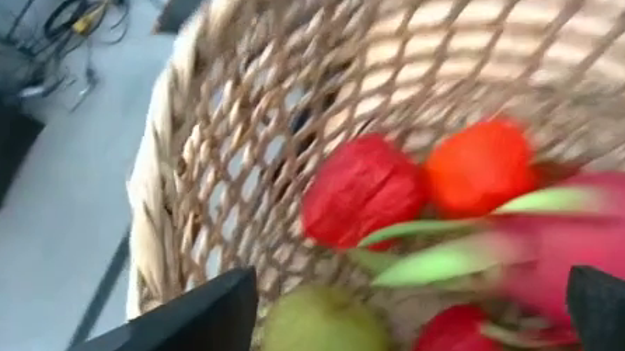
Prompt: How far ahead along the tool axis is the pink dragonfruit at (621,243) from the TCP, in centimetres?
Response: 9.5

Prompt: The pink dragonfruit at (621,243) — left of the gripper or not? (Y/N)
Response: N

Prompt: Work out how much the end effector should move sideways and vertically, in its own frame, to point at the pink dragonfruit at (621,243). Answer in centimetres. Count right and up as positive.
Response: [10.5, -2.9]

